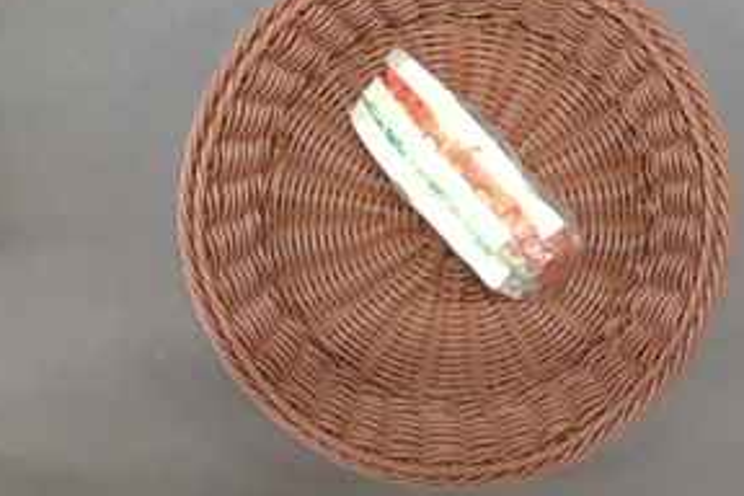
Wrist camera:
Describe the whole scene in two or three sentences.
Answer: A round, reddish-brown wicker basket sits on a plain grey surface, seen from above. Inside it lies a wrapped sandwich with white bread and red, orange and green fillings.
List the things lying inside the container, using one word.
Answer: Sandwich
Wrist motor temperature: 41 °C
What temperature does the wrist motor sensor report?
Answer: 41 °C
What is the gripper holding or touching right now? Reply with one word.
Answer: Nothing
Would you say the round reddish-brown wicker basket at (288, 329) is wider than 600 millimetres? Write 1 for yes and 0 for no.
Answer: 0
